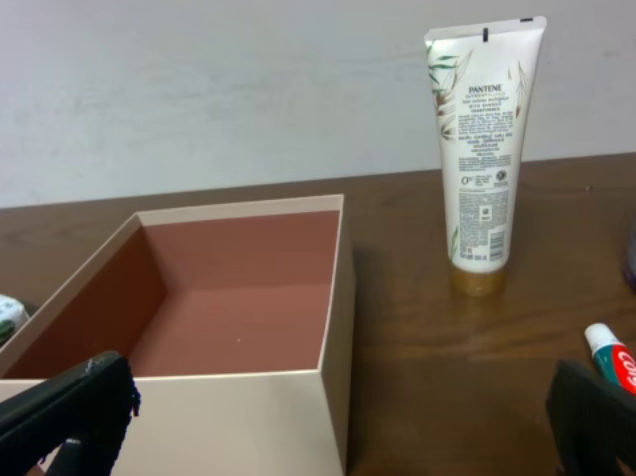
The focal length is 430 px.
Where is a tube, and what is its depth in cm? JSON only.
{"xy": [482, 55], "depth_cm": 28.7}
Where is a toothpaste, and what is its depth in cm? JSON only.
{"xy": [615, 363], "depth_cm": 26.8}
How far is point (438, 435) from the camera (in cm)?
26.4
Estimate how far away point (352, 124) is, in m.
0.587
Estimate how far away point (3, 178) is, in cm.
67.5
